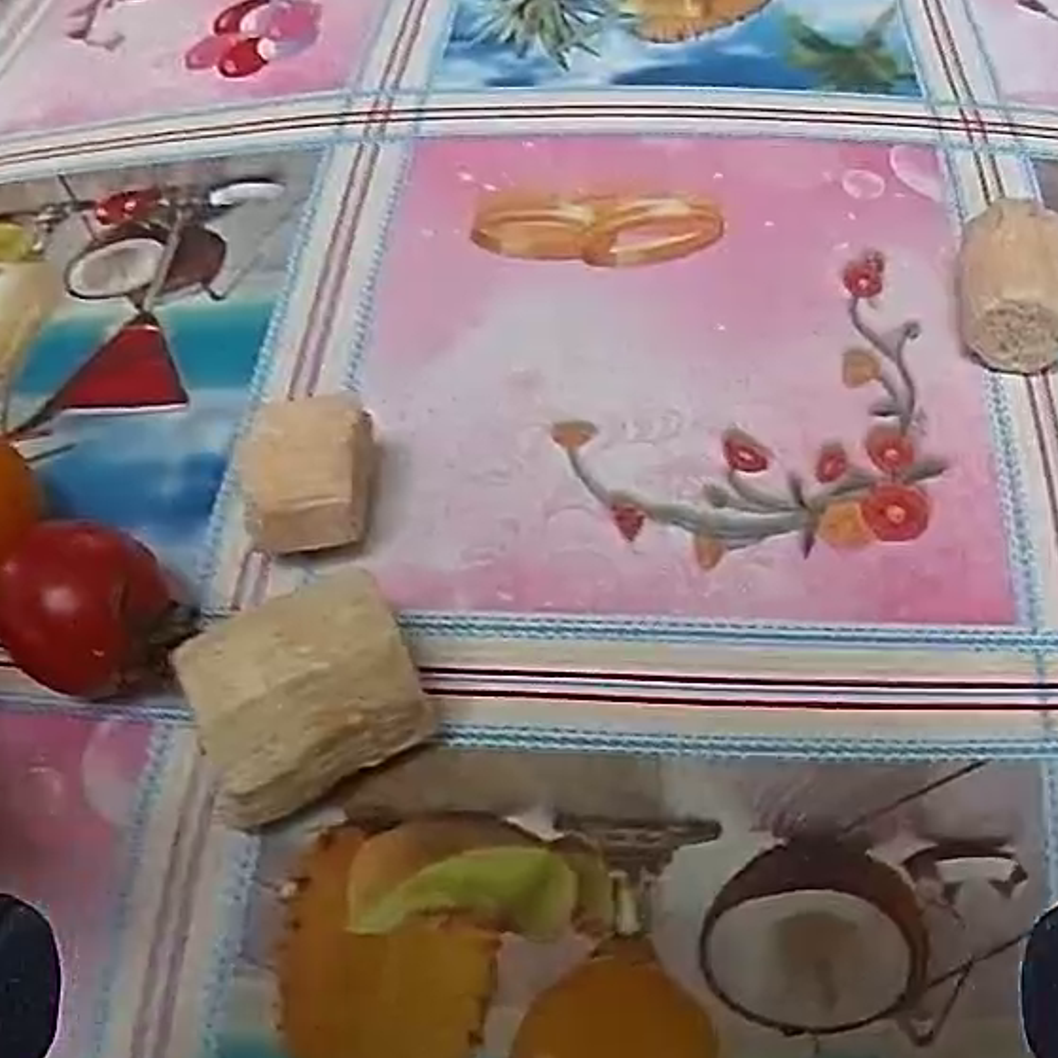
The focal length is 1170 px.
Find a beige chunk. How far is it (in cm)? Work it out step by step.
Position in the image: (301, 710)
Opposite edges: (201, 746), (408, 639)
Span in the image = √((408 − 201)² + (746 − 639)²) = 233 px
True span ≈ 3.4 cm
Depth = focal length × true span / span in the image = 1170 × 3.4 / 233 = 17.1 cm
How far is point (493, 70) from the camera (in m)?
0.280
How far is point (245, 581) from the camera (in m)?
0.204
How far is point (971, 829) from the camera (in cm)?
16.6
